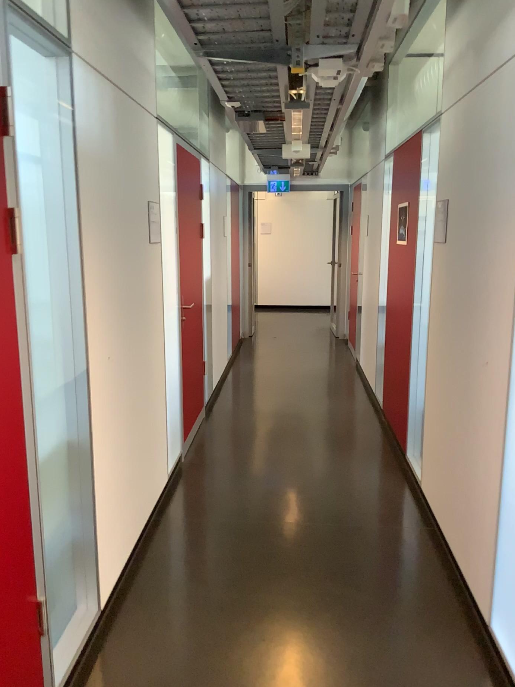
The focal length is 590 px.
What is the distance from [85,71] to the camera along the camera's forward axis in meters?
2.07

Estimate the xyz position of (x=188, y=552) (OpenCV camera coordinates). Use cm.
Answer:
(-34, 103, 293)

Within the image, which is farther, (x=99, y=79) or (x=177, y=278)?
(x=177, y=278)

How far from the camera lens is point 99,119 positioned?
7.24 feet

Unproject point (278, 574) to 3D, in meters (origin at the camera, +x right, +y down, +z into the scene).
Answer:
(0.10, 1.07, 2.75)

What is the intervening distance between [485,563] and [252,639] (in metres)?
0.93

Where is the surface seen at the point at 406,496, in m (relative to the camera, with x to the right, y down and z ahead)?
(0.89, 0.91, 3.55)

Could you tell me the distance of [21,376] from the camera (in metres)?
1.59

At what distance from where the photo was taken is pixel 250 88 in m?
3.24

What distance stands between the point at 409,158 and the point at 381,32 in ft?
5.86

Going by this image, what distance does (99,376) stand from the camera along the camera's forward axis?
2.31 meters

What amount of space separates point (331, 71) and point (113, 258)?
1.33 metres

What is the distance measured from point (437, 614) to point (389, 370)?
7.12 ft

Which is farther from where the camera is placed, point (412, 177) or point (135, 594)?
point (412, 177)

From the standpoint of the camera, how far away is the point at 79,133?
2.07 meters

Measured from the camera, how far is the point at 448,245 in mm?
2867

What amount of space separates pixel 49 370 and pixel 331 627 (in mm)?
1494

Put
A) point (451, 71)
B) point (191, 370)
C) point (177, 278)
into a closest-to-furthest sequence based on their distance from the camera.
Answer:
point (451, 71)
point (177, 278)
point (191, 370)

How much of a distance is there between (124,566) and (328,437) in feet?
7.05

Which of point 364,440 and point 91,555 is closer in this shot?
point 91,555

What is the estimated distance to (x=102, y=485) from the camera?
7.71ft

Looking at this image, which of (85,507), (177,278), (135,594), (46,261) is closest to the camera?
(46,261)

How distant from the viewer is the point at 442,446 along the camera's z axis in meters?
2.94
